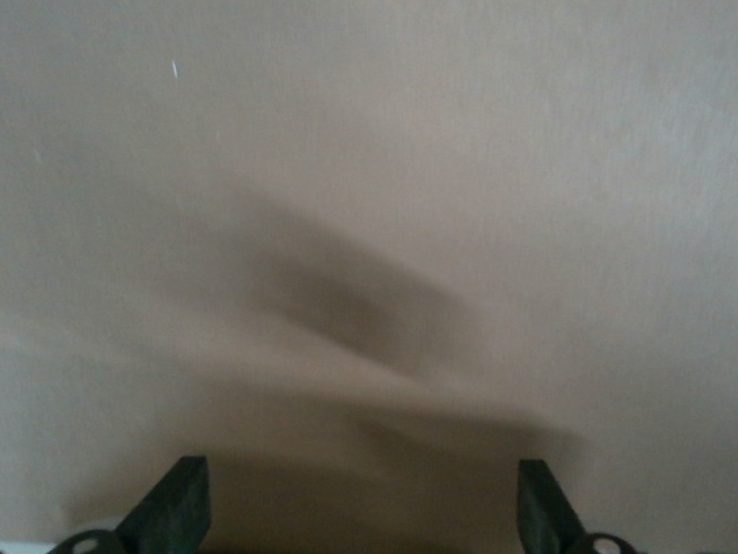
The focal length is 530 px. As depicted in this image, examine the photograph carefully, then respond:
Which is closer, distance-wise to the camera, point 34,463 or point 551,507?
point 551,507

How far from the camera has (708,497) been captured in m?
0.222

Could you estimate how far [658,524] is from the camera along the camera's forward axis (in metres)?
0.230

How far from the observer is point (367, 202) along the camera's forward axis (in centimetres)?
18.4

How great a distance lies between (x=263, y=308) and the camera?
202 mm

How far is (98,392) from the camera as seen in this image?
0.731ft

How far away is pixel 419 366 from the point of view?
0.679 feet

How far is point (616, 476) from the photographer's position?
8.69 inches

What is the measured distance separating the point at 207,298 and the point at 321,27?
0.104 metres

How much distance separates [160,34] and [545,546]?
7.20 inches

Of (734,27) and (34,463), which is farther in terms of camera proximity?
(34,463)

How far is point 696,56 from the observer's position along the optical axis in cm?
15.8

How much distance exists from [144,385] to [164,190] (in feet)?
0.276

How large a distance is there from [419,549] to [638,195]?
0.610 ft

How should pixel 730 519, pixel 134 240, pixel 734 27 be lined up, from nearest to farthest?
1. pixel 734 27
2. pixel 134 240
3. pixel 730 519

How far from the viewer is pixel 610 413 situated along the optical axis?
20.9 centimetres

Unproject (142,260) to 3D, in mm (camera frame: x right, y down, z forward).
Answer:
(-84, -6, 199)

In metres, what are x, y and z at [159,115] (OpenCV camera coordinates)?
(-0.069, -0.053, 0.178)

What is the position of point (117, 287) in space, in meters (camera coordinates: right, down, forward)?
(-0.095, 0.004, 0.204)

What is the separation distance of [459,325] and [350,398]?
0.055 m

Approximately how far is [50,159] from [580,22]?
0.180 meters

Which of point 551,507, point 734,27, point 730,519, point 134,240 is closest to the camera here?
point 551,507

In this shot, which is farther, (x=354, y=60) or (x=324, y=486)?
(x=324, y=486)
